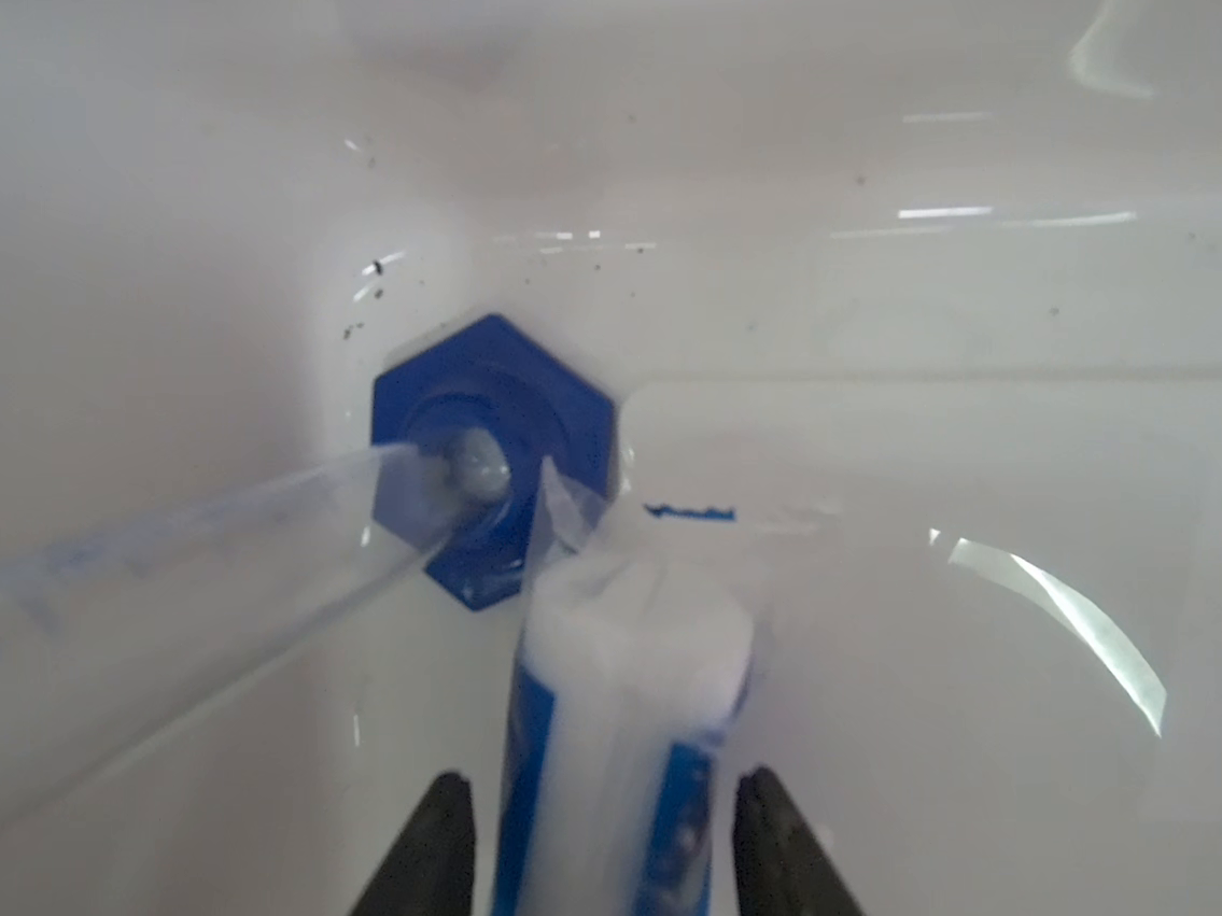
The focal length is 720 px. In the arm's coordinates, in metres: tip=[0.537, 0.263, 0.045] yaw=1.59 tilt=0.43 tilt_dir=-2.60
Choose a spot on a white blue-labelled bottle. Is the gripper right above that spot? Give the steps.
White blue-labelled bottle: at (620, 648)
Spot straight below the gripper: (588, 814)
Gap right in the picture ≈ 0.005 m
Gap up in the picture ≈ 0.024 m
Picture right, in the arm's axes = (cos(yaw), sin(yaw)) = (cos(1.59), sin(1.59)) = (-0.019, 1.000)
Picture up, in the arm's axes = (-sin(yaw), cos(yaw)) = (-1.000, -0.019)
Move = gap right · picture right + gap up · picture up = 0.005 · (-0.019, 1.000) + 0.024 · (-1.000, -0.019) = (-0.024, 0.005) m
Target = tip + move = (0.537, 0.263) + (-0.024, 0.005) = (0.513, 0.268) m
Length of the move = √((-0.024)² + 0.005²) = 0.025 m
Lined up (within 0.02 m)? 0.025 ≥ 0.02, so no
